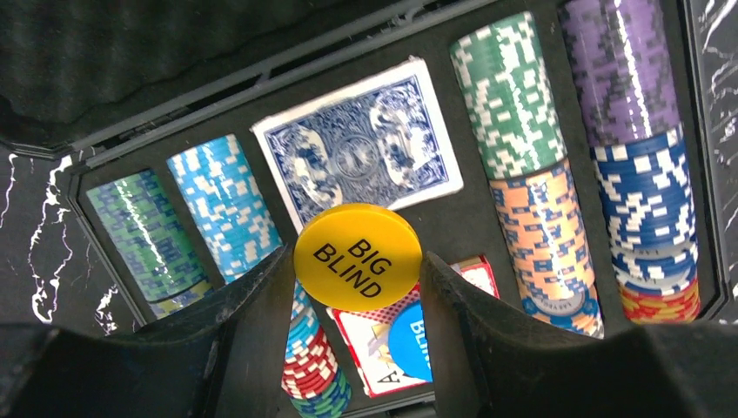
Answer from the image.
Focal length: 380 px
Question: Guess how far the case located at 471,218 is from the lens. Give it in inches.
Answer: about 7.8 in

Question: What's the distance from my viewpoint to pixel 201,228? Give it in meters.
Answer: about 0.196 m

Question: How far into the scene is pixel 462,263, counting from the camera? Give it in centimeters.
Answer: about 20.4 cm

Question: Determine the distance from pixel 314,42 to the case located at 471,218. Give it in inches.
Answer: about 4.6 in

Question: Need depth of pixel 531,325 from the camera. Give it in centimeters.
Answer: about 7.7 cm

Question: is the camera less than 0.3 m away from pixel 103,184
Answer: yep

